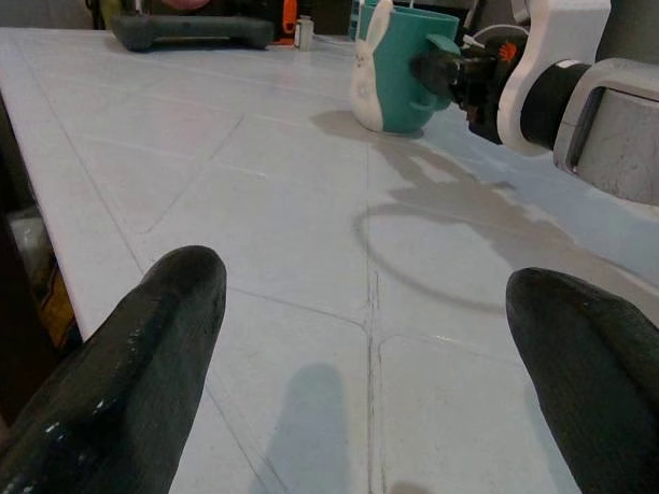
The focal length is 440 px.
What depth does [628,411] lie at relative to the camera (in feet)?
0.203

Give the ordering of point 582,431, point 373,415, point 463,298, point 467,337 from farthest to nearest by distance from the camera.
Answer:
point 463,298, point 467,337, point 373,415, point 582,431

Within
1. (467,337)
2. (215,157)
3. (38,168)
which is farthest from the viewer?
(215,157)

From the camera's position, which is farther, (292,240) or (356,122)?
(356,122)

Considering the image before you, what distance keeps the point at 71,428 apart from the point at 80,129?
32.0cm

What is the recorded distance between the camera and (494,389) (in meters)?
0.164

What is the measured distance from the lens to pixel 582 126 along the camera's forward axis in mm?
216

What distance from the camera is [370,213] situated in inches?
10.40

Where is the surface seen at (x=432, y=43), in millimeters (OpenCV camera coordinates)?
(77, -152, 326)

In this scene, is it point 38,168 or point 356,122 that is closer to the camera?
point 38,168

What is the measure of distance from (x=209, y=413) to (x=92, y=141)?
240 millimetres

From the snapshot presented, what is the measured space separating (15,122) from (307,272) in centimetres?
25.8

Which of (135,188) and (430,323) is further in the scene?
(135,188)

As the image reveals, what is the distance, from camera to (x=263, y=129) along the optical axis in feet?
1.190

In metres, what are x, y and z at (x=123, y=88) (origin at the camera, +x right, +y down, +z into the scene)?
(-0.189, -0.145, 0.406)

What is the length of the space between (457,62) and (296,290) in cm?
18.0

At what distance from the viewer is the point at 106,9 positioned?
0.763 meters

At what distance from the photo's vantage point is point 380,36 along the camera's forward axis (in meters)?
0.339

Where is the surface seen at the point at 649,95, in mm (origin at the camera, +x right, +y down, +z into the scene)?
(138, -65, 186)

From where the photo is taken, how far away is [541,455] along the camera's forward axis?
5.62 inches

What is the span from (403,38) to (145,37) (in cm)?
33.5

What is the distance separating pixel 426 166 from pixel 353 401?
230mm

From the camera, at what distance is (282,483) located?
0.412 ft
